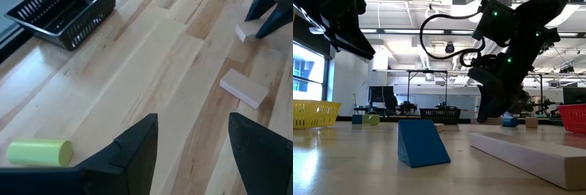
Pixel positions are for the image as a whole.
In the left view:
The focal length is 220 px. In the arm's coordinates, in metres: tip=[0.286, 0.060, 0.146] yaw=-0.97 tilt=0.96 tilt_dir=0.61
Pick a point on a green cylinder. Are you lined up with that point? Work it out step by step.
Green cylinder: pixel (39, 152)
Where the gripper would land, going straight down: (188, 185)
Error right in the image ≈ -0.168 m
Error up in the image ≈ 0.029 m
Image right, in the arm's axes = (cos(yaw), sin(yaw)) = (cos(-0.97), sin(-0.97)) = (0.565, -0.825)
Image up, in the arm's axes = (-sin(yaw), cos(yaw)) = (0.825, 0.565)
Move = error right · image right + error up · image up = -0.168 · (0.565, -0.825) + 0.029 · (0.825, 0.565) = (-0.071, 0.155) m
Goal = tip + move = (0.286, 0.060) + (-0.071, 0.155) = (0.215, 0.215) m
Distance to move = √((-0.071)² + 0.155²) = 0.170 m
Lined up (within 0.02 m)? 0.170 ≥ 0.02, so no
